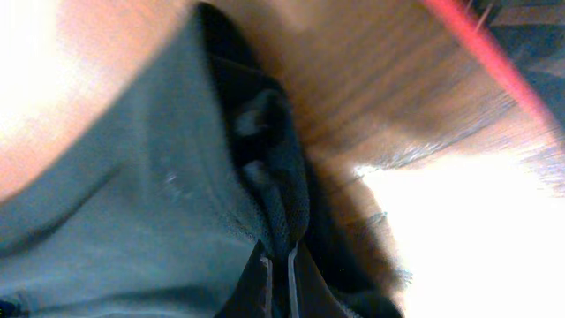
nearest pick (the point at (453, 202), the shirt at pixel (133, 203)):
point at (453, 202)
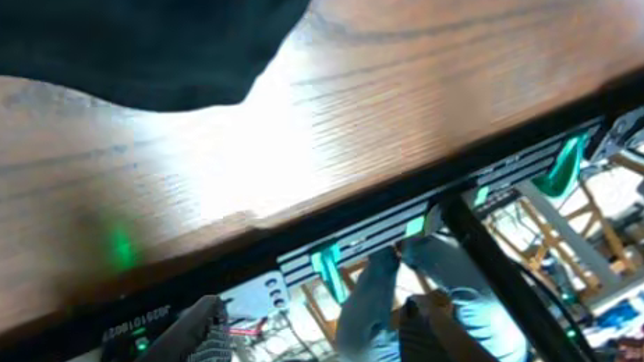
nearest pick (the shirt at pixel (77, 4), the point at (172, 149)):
shirt at pixel (77, 4)
